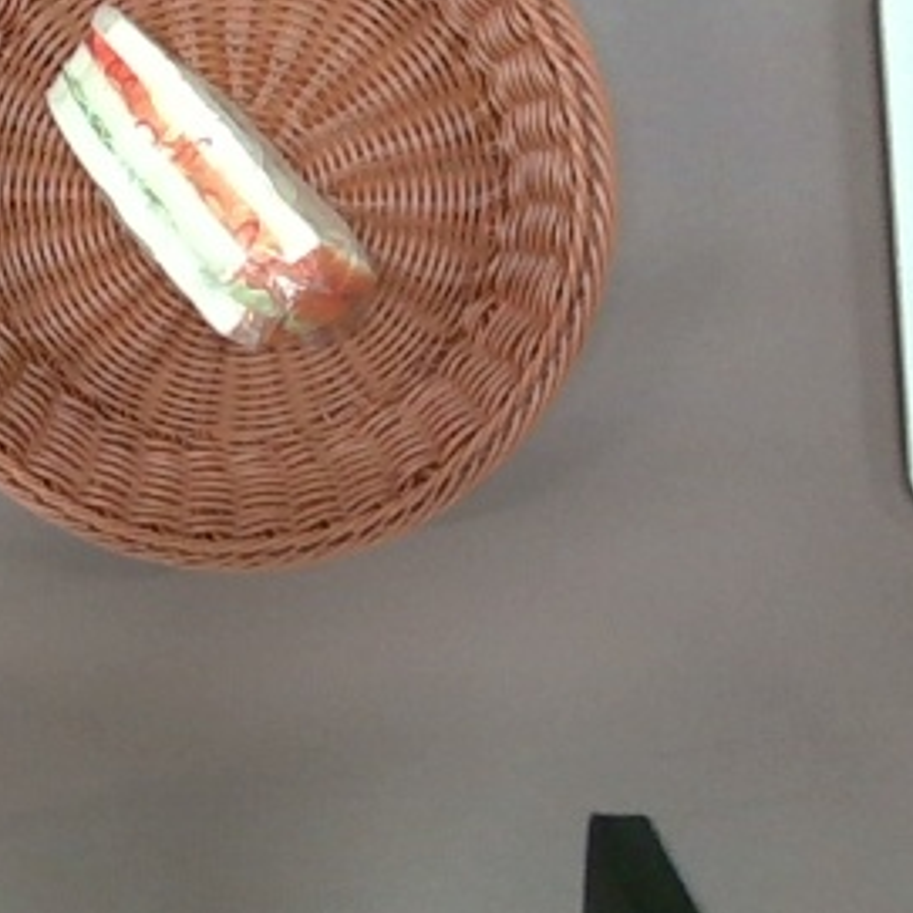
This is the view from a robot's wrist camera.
To centre the sandwich by trimming the frame, which side should I trim, left or right?
Answer:
right
Suppose a fan blew on the sandwich from the side that faces the centre of the picture. Which way would it get pushed, right or left?
Answer:
left
